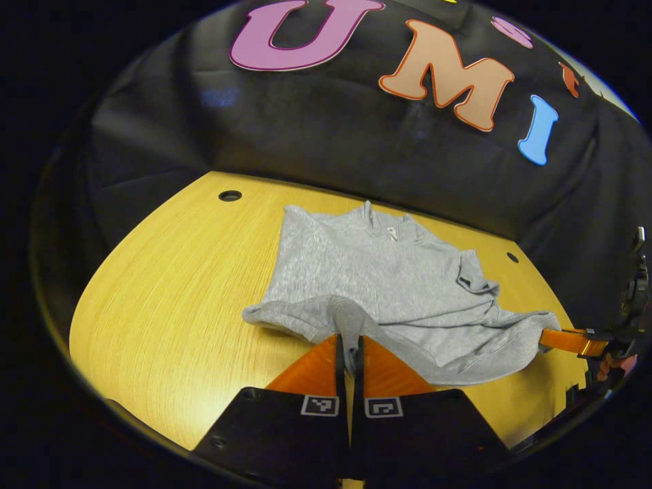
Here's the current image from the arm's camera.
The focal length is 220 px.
Operator: For the yellow wooden table near 177,299 and point 441,156, which is farther from the camera?
Robot: point 441,156
Operator: For the grey sweatshirt near 388,278 and point 493,231, which is farther from the camera?
Robot: point 493,231
Operator: For point 481,167 and point 340,265, which is farther from the camera?
Robot: point 481,167
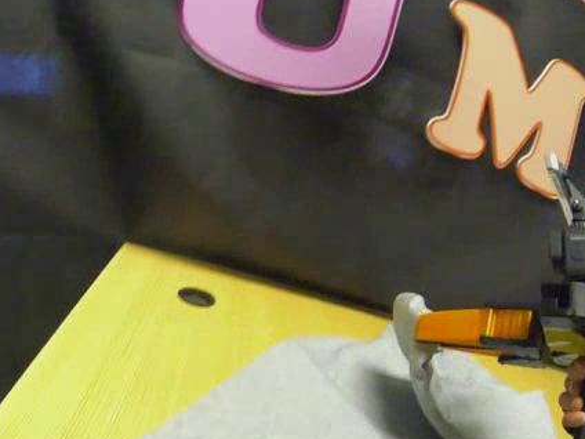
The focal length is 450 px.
Operator: For the yellow wooden table near 122,369 and point 98,289, which is farther from the camera?
Robot: point 98,289
Operator: For point 360,246 and the black booth wall near 11,91, which is farther from the camera?
Robot: point 360,246
Operator: For point 135,202 and point 188,431, which is farther from the camera?
Robot: point 135,202
